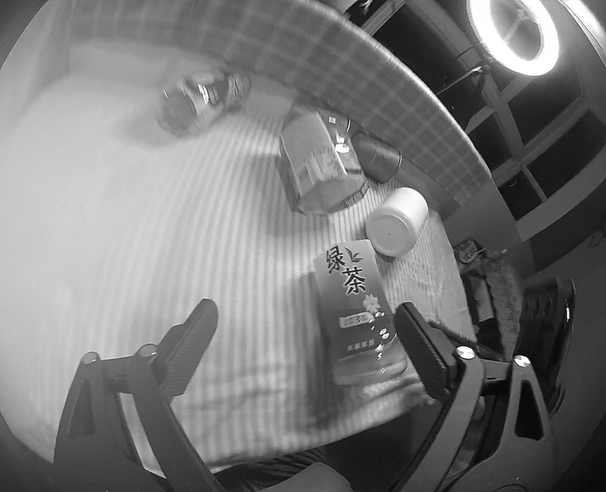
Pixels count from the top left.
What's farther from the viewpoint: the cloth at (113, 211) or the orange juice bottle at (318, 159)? The orange juice bottle
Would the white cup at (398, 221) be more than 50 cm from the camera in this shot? No
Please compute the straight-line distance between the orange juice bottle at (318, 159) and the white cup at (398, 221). 12.3 cm
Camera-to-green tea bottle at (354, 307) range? 17.0 cm
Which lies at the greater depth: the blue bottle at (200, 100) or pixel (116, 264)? The blue bottle at (200, 100)
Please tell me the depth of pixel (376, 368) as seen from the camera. 14.6 cm
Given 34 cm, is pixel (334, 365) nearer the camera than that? Yes
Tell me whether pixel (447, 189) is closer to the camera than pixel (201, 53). No
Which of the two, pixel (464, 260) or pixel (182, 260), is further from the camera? Pixel (464, 260)
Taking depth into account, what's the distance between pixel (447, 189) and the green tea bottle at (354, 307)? 47.8 cm
